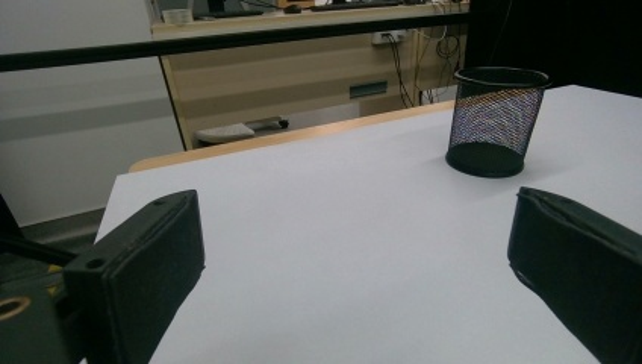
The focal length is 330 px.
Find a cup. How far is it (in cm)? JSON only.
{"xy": [500, 91], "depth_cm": 30.4}
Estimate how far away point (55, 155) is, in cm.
123.1
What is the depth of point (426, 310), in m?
0.207
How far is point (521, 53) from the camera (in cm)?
139.9
